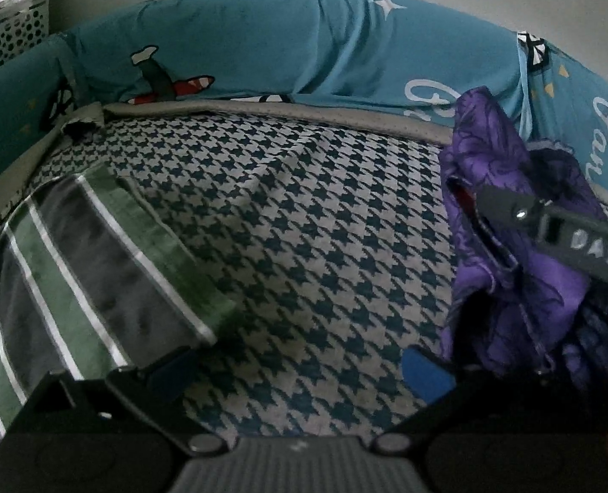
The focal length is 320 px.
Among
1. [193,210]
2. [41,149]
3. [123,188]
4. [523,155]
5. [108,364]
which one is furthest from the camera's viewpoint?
[41,149]

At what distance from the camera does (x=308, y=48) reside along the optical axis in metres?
0.34

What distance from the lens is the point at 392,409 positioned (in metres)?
0.16

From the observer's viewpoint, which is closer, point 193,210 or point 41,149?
point 193,210

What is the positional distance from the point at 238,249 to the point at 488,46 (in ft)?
1.27

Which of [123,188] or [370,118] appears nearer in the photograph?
[123,188]

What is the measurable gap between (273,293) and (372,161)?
177 millimetres

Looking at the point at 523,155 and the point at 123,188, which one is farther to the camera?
the point at 123,188

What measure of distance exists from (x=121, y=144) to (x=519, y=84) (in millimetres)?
501

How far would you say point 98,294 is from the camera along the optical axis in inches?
6.40

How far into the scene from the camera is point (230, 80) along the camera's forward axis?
378 millimetres

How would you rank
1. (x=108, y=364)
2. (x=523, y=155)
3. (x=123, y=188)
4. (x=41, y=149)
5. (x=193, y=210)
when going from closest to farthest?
(x=108, y=364) < (x=523, y=155) < (x=123, y=188) < (x=193, y=210) < (x=41, y=149)

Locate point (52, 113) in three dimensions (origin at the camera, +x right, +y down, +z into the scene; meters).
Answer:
(-0.393, -0.223, 0.353)

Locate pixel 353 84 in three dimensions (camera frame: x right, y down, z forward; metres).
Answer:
(0.062, -0.203, 0.359)

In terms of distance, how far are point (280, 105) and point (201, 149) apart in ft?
0.36

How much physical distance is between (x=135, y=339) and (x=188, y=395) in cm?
4.4

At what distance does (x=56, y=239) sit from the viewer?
174 millimetres

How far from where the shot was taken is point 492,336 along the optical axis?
18.7 centimetres

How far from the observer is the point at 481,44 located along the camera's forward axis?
0.29 metres

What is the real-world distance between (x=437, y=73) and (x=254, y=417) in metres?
0.41

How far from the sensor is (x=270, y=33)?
1.108ft

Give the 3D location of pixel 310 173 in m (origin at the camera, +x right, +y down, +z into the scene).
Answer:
(0.006, -0.068, 0.293)

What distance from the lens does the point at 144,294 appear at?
0.17 m
